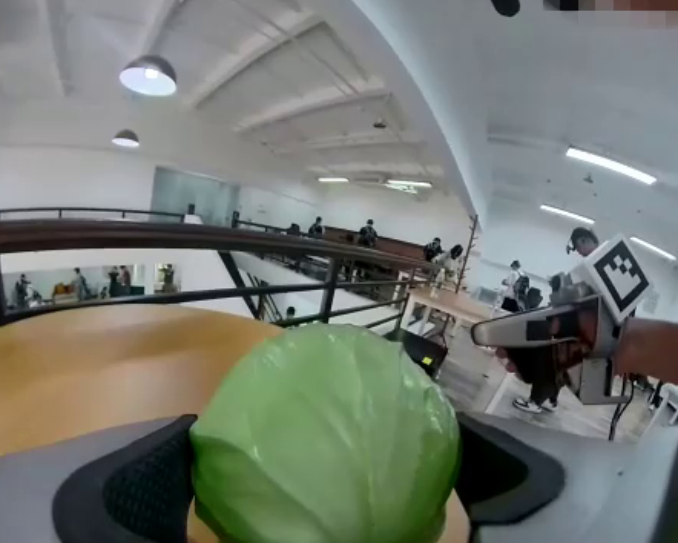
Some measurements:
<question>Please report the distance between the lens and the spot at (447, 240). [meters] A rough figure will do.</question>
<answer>It's about 6.0 m away.</answer>
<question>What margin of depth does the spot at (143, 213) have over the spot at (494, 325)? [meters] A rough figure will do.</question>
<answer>The gap is 4.4 m.</answer>
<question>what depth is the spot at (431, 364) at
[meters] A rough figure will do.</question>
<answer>Its depth is about 1.2 m.</answer>
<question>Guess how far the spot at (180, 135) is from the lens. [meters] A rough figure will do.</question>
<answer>The camera is 4.7 m from the spot at (180, 135).</answer>
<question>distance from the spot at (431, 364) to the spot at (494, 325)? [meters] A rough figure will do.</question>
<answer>Somewhere around 1.1 m.</answer>
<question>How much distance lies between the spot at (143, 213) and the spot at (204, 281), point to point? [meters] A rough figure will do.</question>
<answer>I get 2.6 m.</answer>
